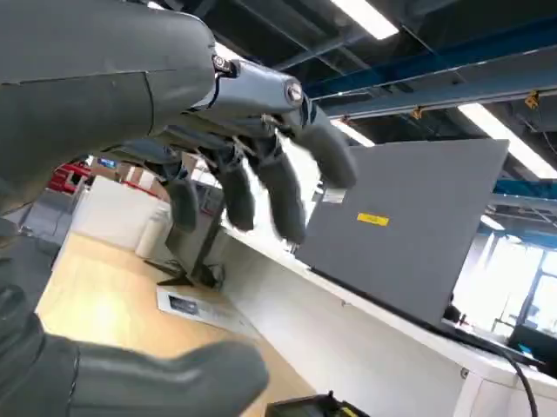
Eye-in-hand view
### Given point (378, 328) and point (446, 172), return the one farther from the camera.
point (378, 328)

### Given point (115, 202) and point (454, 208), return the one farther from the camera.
point (115, 202)

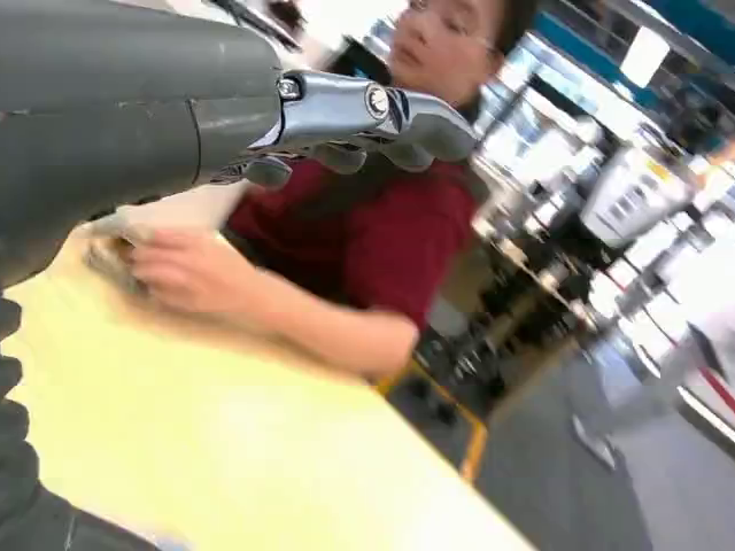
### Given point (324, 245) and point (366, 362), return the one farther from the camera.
point (324, 245)

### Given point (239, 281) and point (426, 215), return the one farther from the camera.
point (426, 215)

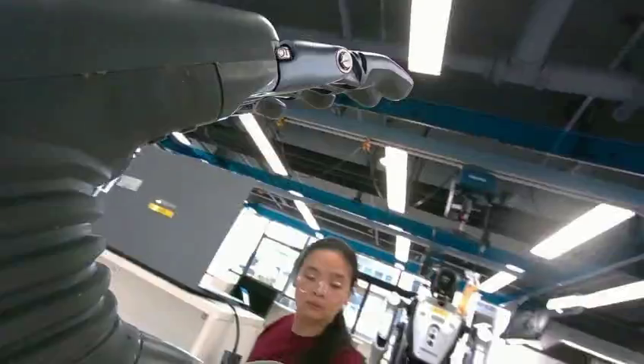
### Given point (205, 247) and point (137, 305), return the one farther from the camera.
point (137, 305)

